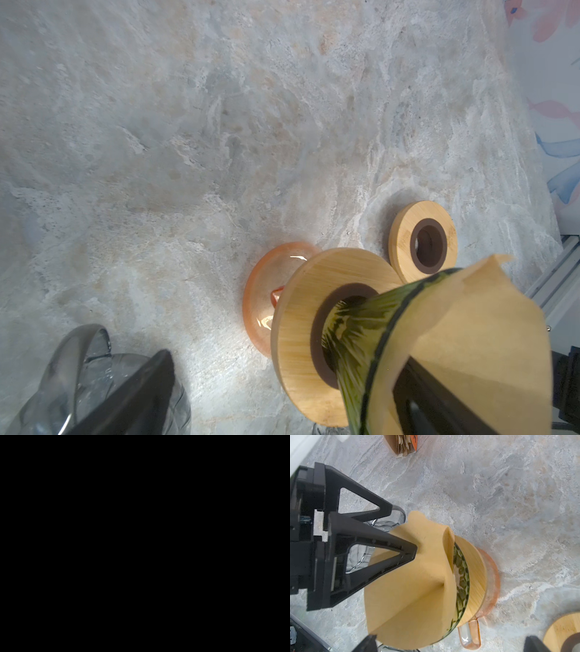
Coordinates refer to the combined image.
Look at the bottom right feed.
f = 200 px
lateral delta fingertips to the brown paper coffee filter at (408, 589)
Just about 3.8 centimetres to the left.
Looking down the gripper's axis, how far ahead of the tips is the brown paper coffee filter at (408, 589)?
It's 8.6 centimetres.
